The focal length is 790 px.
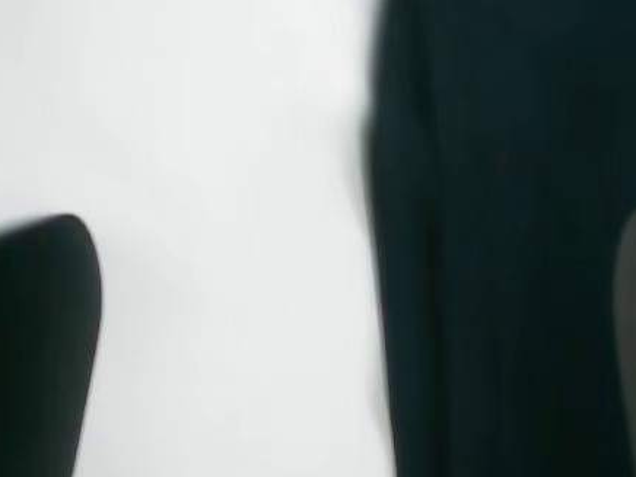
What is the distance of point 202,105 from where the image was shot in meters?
0.294

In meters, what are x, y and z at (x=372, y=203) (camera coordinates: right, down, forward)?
(0.019, -0.011, 0.263)

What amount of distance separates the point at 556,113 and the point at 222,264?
122 mm

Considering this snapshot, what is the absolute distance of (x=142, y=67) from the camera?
30.6cm

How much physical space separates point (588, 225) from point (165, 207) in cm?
14.6

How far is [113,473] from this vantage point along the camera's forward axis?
0.900ft

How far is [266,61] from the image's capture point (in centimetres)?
28.8

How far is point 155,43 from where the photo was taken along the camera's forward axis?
30.6 cm

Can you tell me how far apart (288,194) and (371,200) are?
0.030 m

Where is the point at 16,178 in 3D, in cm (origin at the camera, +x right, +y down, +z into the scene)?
(-11.3, -2.2, 31.2)

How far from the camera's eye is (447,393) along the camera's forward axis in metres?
0.239

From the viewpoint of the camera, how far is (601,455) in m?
0.216

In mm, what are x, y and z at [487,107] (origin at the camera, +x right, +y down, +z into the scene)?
(55, -42, 255)

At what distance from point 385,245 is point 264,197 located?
48mm

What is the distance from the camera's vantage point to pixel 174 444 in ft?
0.883

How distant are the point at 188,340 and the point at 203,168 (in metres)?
0.061

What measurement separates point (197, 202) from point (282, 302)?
0.163ft

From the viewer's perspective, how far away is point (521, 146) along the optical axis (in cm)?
24.8
